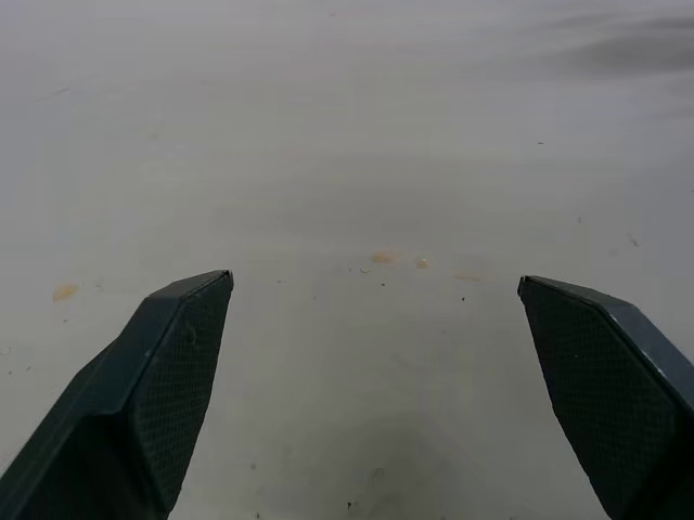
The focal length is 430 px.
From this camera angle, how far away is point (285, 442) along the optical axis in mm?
95

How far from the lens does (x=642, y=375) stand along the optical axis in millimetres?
63

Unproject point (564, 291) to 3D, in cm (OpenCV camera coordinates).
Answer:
(4.4, 0.6, 8.6)

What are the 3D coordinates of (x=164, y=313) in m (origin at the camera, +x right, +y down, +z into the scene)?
(-0.030, 0.009, 0.069)

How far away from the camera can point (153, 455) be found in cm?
6.1

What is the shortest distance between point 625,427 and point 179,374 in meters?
0.071

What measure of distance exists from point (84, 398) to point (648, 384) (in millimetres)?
80

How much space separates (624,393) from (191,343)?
7.2 centimetres

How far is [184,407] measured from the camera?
72 millimetres

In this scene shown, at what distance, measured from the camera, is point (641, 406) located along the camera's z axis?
6.3 cm

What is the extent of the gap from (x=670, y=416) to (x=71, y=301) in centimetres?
16.0

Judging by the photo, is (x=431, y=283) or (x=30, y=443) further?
(x=431, y=283)

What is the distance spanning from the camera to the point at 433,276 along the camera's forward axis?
0.462ft

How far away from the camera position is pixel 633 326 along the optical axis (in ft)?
0.227

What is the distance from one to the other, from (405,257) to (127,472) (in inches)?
4.18

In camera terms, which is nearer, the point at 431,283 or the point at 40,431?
the point at 40,431

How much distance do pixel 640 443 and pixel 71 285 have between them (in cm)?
16.2

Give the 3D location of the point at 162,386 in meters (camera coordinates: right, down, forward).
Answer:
(-0.028, 0.019, 0.065)

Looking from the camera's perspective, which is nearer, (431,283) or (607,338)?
(607,338)

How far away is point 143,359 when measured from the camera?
0.062m

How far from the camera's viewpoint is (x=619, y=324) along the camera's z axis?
69 mm
